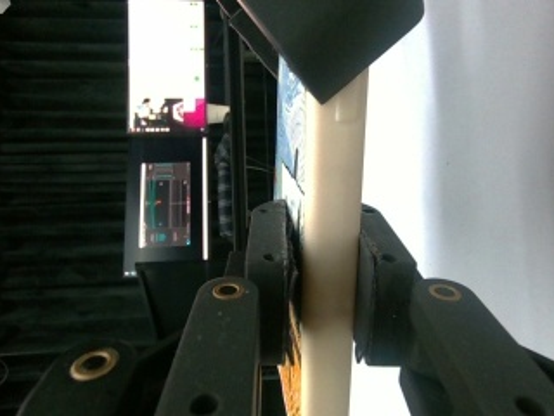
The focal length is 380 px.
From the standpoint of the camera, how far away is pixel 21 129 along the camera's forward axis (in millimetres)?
1937

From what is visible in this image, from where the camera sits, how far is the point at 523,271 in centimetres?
15.6

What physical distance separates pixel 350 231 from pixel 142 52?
6.232 ft

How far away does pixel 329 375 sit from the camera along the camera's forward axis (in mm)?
88

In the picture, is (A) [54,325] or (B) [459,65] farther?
(A) [54,325]

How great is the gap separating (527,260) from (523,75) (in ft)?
0.251

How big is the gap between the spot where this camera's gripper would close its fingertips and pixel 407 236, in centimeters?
16.1

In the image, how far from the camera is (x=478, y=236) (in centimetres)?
18.4

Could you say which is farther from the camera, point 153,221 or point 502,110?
point 153,221

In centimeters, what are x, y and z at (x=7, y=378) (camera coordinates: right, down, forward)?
(-127.6, 80.9, 178.0)

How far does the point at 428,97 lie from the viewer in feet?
0.732

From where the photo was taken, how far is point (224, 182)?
1262 millimetres

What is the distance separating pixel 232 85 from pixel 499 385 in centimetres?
133.1

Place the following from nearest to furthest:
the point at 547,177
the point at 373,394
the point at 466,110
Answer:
the point at 547,177
the point at 466,110
the point at 373,394

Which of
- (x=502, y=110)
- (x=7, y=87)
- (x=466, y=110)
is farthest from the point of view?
(x=7, y=87)

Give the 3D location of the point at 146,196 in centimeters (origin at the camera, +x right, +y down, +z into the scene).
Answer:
(-56.6, -4.9, 163.4)

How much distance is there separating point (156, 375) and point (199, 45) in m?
1.885

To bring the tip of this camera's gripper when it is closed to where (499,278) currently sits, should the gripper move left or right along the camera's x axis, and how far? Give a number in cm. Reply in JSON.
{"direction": "right", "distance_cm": 9.1}

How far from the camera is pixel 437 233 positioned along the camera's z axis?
21.9cm

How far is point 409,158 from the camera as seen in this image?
24.9cm

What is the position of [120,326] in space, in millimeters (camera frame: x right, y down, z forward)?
(-760, 576, 1824)

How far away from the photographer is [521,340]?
0.158m

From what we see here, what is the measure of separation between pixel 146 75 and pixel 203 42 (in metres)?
0.305

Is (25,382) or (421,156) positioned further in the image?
(25,382)

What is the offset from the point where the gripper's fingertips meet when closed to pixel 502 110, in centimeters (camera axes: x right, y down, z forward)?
(9.0, -5.1, 5.2)

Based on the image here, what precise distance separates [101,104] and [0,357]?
132.8cm

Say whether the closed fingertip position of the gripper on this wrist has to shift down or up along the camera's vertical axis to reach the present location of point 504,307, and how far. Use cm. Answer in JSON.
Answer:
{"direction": "down", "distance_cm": 3.7}
